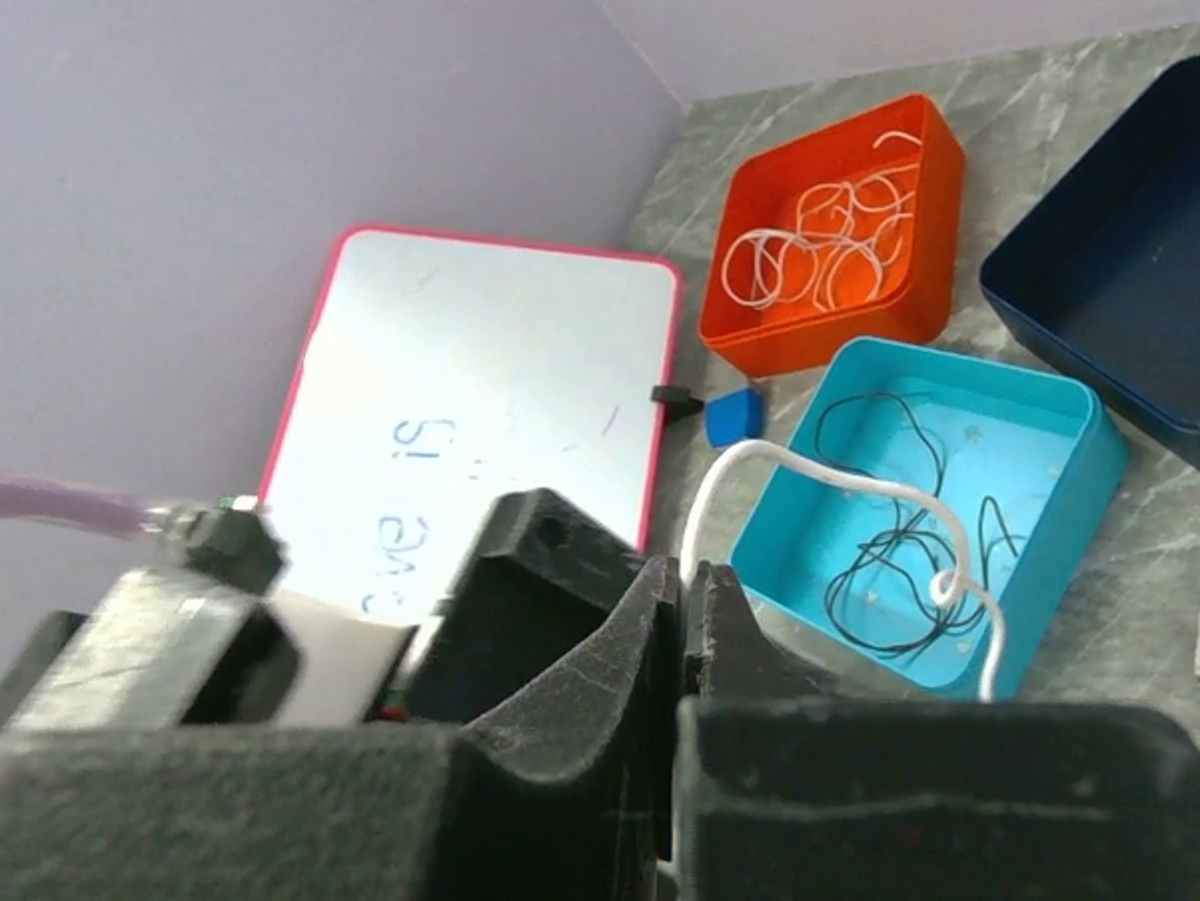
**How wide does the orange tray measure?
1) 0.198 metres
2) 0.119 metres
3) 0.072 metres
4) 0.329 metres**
1

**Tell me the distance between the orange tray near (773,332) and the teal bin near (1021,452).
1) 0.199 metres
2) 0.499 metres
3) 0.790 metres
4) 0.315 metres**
1

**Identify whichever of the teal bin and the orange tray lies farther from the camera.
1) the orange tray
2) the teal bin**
1

